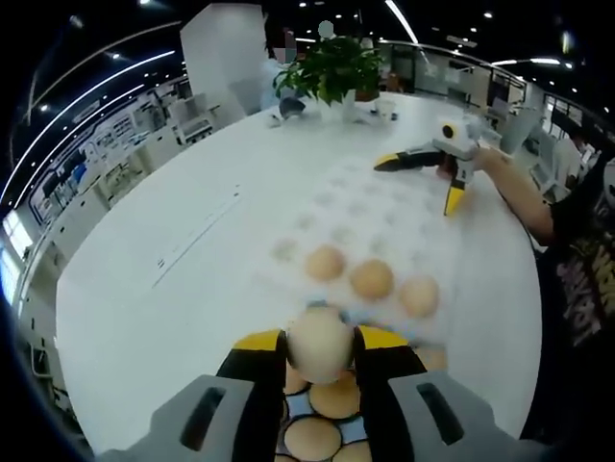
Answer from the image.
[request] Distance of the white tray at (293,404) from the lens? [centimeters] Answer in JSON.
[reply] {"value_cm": 11.4}
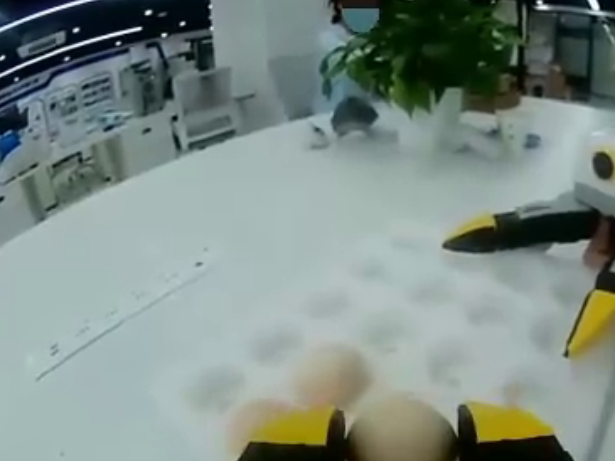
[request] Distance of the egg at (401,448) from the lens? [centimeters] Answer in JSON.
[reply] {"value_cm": 8.7}
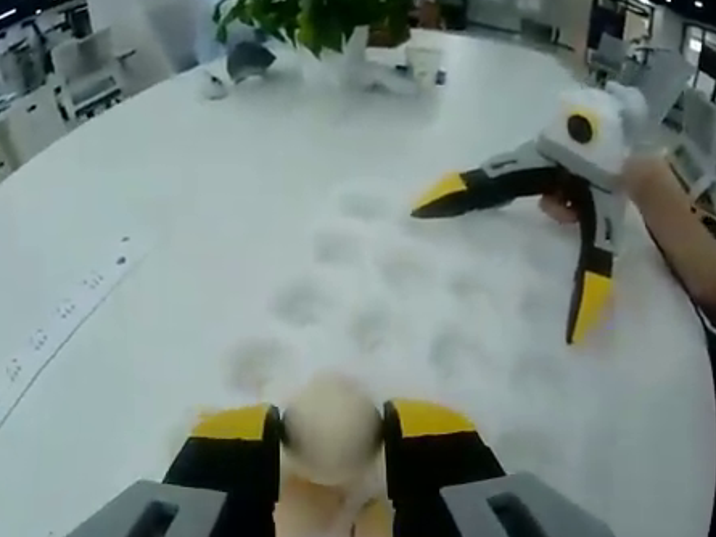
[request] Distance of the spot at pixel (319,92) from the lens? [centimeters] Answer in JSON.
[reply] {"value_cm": 57.6}
